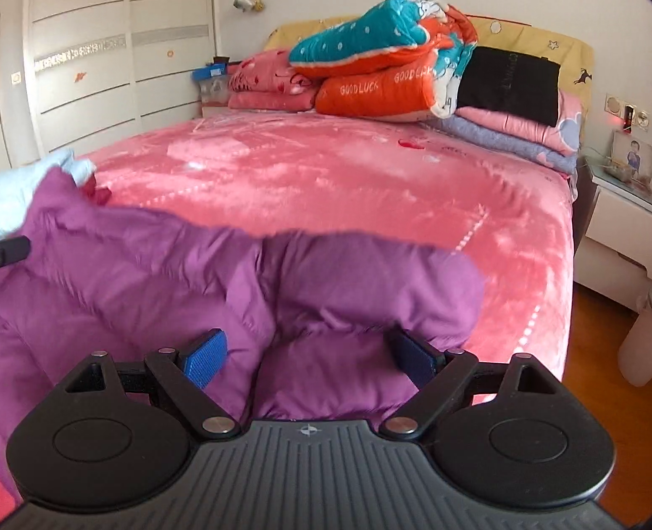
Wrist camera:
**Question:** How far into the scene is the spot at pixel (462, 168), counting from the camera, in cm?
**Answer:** about 71.9 cm

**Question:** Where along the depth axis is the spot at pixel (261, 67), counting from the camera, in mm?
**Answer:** about 1296 mm

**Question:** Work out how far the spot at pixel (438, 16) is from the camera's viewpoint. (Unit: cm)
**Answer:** about 80.3 cm

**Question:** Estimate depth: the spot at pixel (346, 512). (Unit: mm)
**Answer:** about 39 mm

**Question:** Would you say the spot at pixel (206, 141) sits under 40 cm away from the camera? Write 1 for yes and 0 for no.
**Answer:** 0

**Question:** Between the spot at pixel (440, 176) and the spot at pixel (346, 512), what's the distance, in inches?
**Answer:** about 28.0 in

